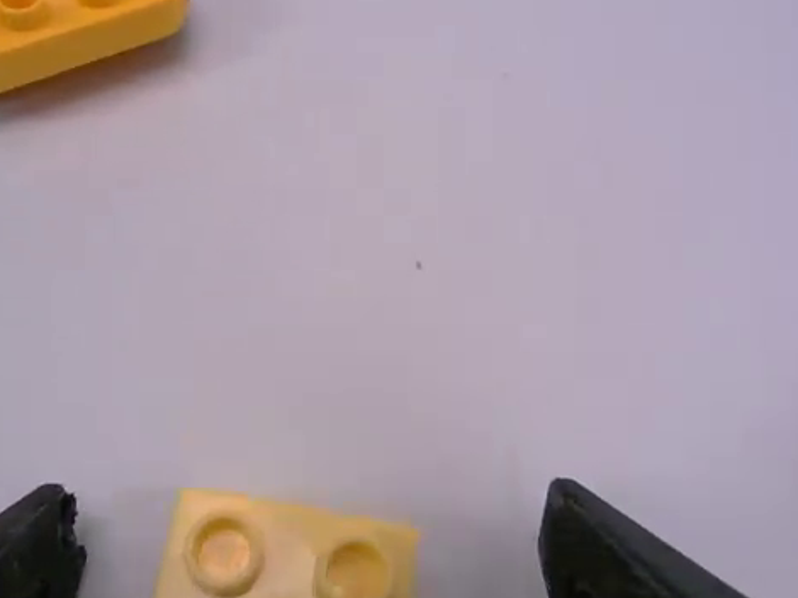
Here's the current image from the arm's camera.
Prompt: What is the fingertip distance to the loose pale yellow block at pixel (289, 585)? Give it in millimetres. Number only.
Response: 14

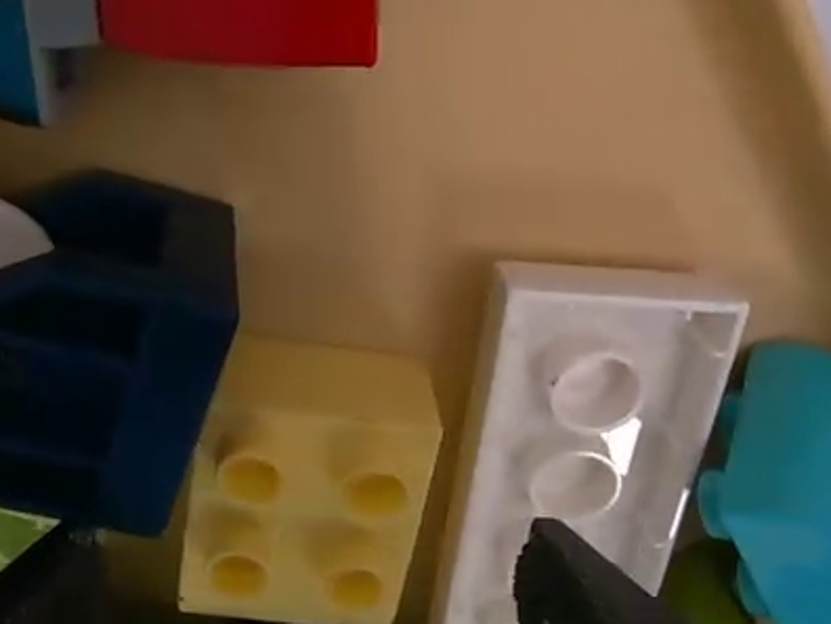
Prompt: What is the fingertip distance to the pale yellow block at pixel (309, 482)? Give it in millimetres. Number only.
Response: 17

